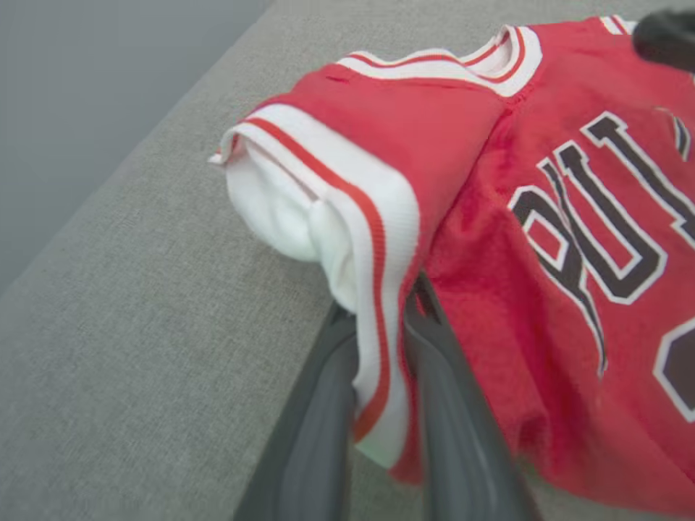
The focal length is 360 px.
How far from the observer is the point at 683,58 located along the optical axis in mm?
62

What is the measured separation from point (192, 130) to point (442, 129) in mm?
214

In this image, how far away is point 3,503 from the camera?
160 millimetres

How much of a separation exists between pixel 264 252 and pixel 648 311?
17.1 cm

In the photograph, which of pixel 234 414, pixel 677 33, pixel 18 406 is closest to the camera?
pixel 677 33

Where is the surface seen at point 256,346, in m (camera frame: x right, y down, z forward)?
(-0.043, 0.041, 0.174)

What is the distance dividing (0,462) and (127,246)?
0.395 ft

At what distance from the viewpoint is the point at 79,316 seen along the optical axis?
0.201 metres

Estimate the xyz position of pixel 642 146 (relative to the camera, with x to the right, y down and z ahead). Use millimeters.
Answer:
(113, -44, 124)

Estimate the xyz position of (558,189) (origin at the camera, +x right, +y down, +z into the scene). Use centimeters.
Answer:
(7.7, -2.6, 12.3)

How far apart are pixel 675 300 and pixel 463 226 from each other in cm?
7.5

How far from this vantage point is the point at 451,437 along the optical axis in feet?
0.190

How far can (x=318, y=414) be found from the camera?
6.4cm

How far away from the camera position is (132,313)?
0.638 feet

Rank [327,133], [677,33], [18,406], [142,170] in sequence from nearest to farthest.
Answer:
[677,33] → [327,133] → [18,406] → [142,170]

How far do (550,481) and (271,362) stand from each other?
11.9cm

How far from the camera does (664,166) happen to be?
12.0 centimetres

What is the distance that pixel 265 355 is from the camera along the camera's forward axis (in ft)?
0.560

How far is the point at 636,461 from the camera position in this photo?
0.305 feet

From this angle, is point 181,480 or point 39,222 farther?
point 39,222

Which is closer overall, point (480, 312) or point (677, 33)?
point (677, 33)

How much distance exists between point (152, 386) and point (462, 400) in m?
0.162
